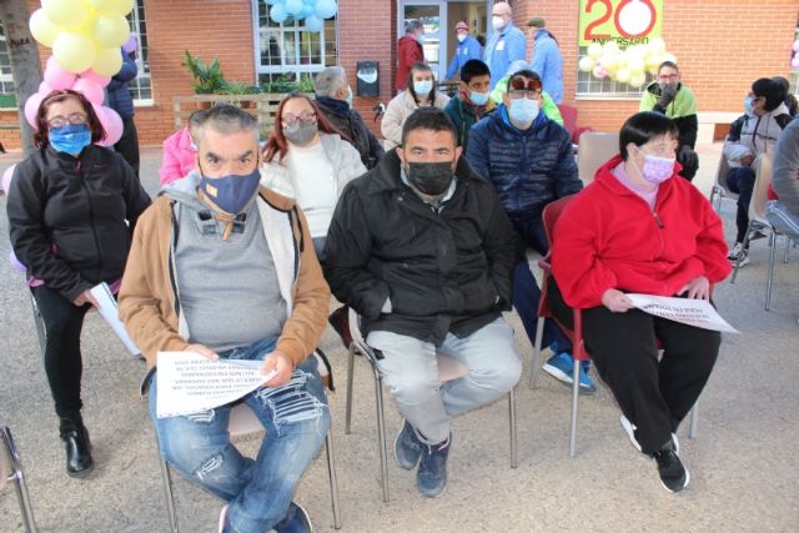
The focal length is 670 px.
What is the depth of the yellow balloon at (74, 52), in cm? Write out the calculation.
Endpoints: (52, 52), (96, 52)
True size ≈ 27.3 cm
Apparent size = 96 − 52 = 44 px
Depth = focal length × true size / apparent size = 670 × 27.3 / 44 = 415.7 cm
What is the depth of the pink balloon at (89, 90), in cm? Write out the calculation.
Endpoints: (74, 84), (105, 96)
True size ≈ 21.3 cm
Apparent size = √((105 − 74)² + (96 − 84)²) = 33 px
Depth = focal length × true size / apparent size = 670 × 21.3 / 33 = 432.5 cm
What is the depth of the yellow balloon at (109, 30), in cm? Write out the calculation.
Endpoints: (93, 32), (129, 32)
True size ≈ 23.4 cm
Apparent size = 129 − 93 = 36 px
Depth = focal length × true size / apparent size = 670 × 23.4 / 36 = 435.5 cm
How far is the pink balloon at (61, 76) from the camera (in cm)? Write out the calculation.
Endpoints: (45, 68), (73, 88)
True size ≈ 20.9 cm
Apparent size = √((73 − 45)² + (88 − 68)²) = 34 px
Depth = focal length × true size / apparent size = 670 × 20.9 / 34 = 411.9 cm
